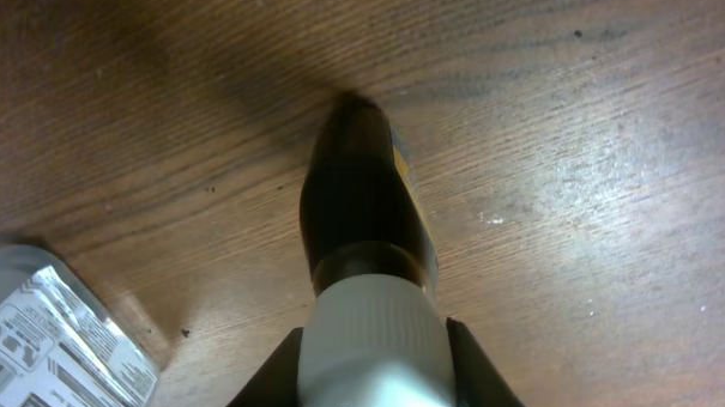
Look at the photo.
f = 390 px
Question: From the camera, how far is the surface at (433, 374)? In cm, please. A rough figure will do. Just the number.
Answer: 7

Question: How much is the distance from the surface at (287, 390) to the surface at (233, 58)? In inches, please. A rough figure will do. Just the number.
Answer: 5

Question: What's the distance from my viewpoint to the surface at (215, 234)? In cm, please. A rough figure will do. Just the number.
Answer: 18

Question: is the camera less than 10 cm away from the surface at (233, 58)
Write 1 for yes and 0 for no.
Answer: 0

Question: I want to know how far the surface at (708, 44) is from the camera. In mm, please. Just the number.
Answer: 142

